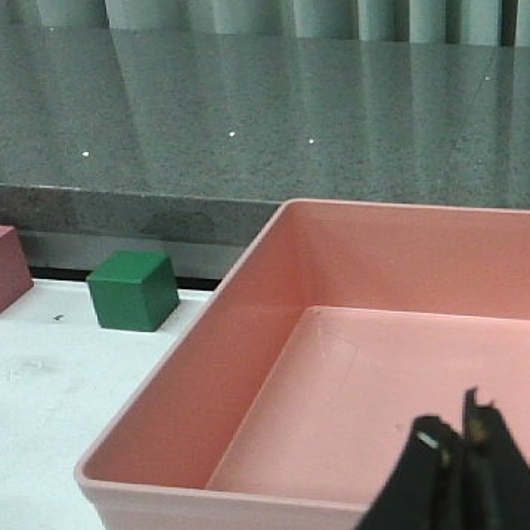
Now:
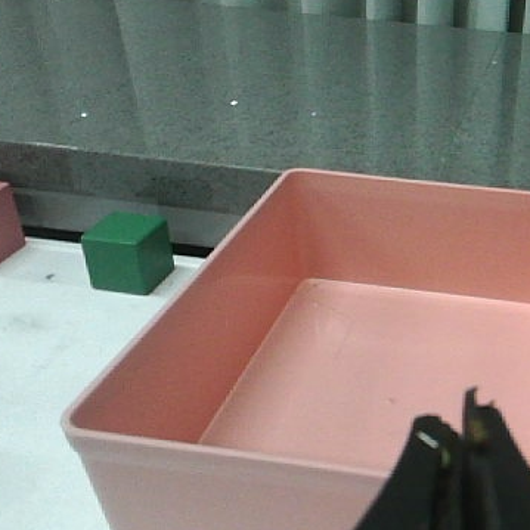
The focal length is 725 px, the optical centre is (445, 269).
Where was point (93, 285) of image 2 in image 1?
[101, 324]
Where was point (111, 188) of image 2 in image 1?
[115, 226]
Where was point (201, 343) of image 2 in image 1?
[208, 380]
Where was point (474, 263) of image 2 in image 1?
[474, 283]
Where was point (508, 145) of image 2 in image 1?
[503, 163]
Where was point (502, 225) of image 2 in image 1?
[500, 245]
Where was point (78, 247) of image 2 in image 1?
[85, 286]
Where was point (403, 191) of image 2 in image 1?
[401, 216]
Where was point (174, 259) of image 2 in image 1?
[180, 293]
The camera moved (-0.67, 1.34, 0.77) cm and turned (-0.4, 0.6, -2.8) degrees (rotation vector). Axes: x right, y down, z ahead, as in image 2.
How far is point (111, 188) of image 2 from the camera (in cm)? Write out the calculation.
In image 1: (115, 226)
Lens distortion: small
Corrected for the turn = (115, 226) rotated by (0.4, -0.6, 2.8) degrees = (108, 204)
Parallax in y = 204 - 188 = 16 px
Pixels from centre = 204 - 269 = -65 px
Depth = (focal length · move down - pixels from centre · move ahead) / parallax = (725 · 1.34 - (-65) · 0.77) / 16 = (971.5 - (-50.05)) / 16 = 1021.55 / 16 = 63.8 cm
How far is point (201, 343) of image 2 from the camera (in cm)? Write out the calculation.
In image 1: (208, 380)
Lens distortion: small
Corrected for the turn = (208, 380) rotated by (0.4, -0.6, 2.8) degrees = (195, 363)
Parallax in y = 363 - 343 = 20 px
Pixels from centre = 363 - 269 = 94 px
Depth = (focal length · move down - pixels from centre · move ahead) / parallax = (725 · 1.34 - 94 · 0.77) / 20 = (971.5 - 72.38) / 20 = 899.12 / 20 = 45.0 cm
